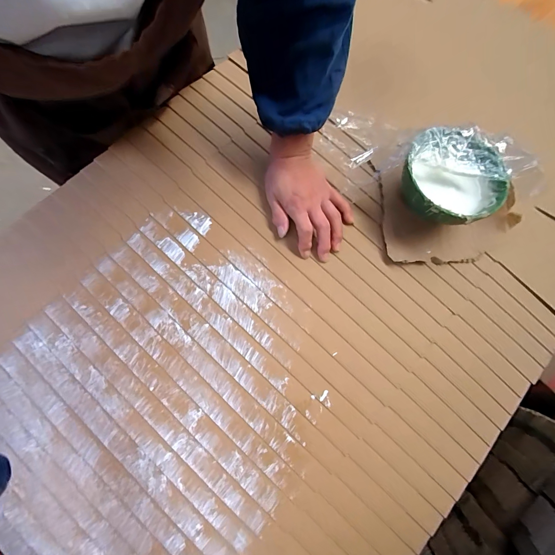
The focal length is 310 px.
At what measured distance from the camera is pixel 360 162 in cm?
45.7

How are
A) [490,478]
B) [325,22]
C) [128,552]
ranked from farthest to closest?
[490,478]
[128,552]
[325,22]

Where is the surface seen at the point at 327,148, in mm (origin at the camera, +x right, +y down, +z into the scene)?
(78, -202, 485)

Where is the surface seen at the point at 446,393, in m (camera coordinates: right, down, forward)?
(0.223, 0.153, 0.408)

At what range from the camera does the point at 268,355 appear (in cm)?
40.4

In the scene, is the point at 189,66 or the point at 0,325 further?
the point at 189,66

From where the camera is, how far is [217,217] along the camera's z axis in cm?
45.1

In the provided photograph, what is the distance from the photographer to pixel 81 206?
451mm

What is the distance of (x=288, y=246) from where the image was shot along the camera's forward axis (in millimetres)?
440

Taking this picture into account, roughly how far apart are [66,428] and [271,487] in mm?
263

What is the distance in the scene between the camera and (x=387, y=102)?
44.16 inches

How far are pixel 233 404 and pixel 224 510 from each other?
0.389 feet

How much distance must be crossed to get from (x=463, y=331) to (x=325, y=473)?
0.861ft

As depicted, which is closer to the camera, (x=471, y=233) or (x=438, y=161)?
(x=438, y=161)

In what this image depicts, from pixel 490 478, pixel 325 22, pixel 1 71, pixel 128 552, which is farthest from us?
pixel 490 478

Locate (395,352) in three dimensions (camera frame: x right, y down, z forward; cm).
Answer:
(15.8, 10.0, 41.4)

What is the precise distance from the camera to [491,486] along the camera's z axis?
1.913 feet

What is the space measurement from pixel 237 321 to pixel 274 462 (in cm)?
17.9

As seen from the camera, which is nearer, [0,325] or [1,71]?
[1,71]

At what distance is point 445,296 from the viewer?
0.44 m

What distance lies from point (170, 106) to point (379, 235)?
0.39 meters

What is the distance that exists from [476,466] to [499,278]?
10.04 inches

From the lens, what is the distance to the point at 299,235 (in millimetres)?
424
